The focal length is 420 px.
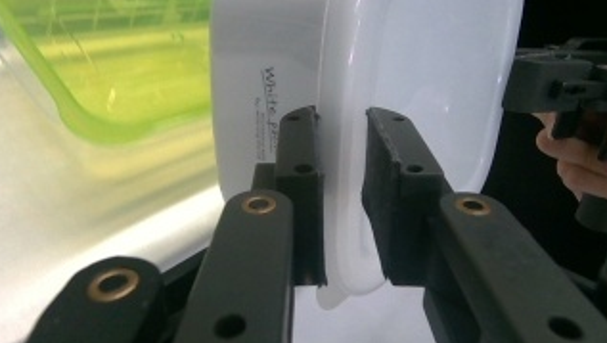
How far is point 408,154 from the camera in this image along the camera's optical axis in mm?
83

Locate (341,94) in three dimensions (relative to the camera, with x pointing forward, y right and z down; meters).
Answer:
(0.102, 0.009, -0.019)

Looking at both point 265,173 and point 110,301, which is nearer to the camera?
point 110,301

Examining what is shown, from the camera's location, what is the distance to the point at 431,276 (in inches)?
3.22

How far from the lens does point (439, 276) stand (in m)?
0.078

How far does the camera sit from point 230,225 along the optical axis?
7.0cm

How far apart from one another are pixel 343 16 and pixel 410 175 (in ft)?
0.150

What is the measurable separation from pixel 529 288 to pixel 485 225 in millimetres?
15

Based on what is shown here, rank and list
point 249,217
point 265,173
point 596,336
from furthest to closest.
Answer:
point 265,173 > point 249,217 > point 596,336

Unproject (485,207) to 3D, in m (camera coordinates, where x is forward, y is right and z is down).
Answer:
(0.073, 0.032, 0.006)

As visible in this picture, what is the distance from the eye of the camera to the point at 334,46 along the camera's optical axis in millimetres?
101

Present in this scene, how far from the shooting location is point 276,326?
0.052m

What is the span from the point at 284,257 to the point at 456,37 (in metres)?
0.144

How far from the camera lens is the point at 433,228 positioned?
0.075m

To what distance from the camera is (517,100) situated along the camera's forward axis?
0.655 ft

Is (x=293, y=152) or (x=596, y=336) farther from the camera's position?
(x=293, y=152)

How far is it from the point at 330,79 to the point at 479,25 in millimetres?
108

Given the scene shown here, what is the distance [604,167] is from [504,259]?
213 mm

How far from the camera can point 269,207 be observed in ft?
0.242

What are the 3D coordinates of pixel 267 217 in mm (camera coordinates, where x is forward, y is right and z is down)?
(71, -6, 8)

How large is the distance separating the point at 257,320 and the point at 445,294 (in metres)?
0.039

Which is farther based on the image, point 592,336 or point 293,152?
point 293,152

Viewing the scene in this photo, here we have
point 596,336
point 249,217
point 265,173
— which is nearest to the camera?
point 596,336
